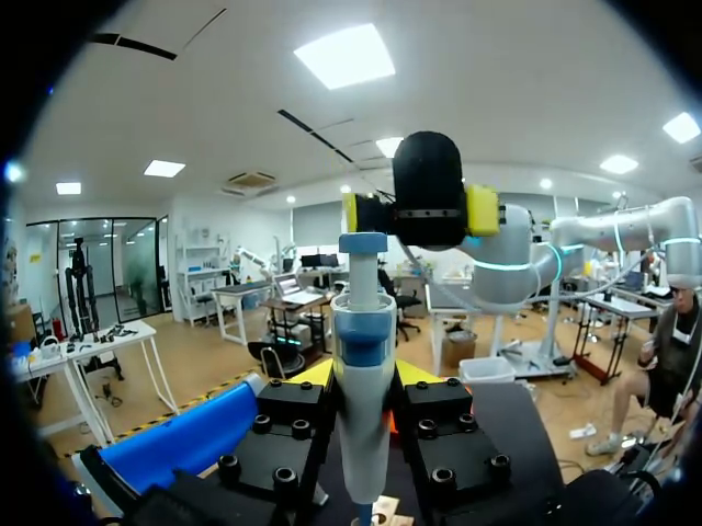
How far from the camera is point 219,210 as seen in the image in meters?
4.347

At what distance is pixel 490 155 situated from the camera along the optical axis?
2.773 metres

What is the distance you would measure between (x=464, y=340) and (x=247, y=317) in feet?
12.328

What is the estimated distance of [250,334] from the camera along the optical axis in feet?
10.330

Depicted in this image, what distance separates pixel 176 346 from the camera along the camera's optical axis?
8.052 ft

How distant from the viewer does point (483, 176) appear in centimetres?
359.2

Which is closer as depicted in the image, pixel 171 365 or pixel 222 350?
pixel 171 365

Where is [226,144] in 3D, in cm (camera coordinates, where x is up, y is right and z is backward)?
(162.5, -169.1, -221.2)

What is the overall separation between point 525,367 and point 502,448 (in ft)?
6.195

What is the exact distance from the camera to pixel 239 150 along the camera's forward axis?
247.2 cm

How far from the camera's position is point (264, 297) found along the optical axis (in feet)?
15.404

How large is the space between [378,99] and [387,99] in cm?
8.3

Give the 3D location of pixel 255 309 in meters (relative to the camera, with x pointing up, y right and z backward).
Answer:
(-0.763, -2.292, -4.589)

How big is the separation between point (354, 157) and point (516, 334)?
3.534m

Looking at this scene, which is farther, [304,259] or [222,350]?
[304,259]

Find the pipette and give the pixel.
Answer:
[364, 341]

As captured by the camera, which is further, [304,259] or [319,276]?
[304,259]

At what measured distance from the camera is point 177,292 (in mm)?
3611
